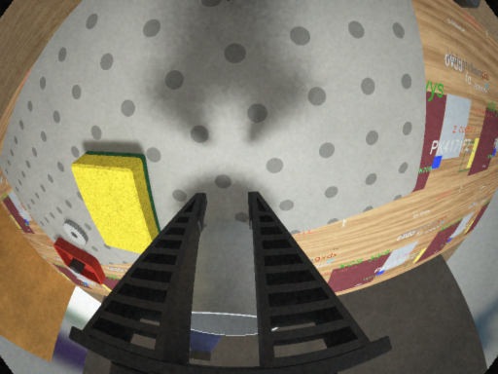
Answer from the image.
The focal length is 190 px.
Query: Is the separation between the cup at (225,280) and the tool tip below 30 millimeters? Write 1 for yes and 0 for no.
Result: 0
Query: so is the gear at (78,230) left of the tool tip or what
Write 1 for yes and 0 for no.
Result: 1
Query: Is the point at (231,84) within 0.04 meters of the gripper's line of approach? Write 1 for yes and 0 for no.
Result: 0
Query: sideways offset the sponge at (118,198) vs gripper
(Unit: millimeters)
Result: 95 millimeters to the left, more or less.
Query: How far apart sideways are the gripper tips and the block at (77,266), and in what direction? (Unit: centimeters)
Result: 33.4 centimeters to the left or so.
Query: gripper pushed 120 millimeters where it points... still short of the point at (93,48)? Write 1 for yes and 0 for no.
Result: 0
